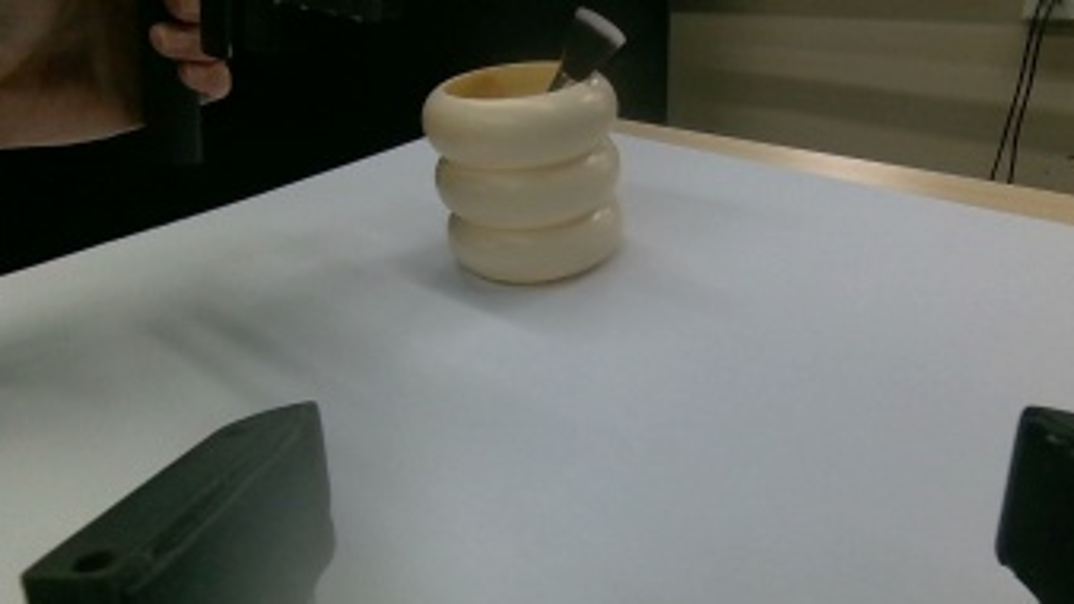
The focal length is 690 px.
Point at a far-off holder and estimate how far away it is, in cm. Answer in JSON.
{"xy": [525, 182], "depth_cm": 34.5}
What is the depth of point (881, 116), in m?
1.462
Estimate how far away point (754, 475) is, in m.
0.249
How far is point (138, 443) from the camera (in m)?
0.295
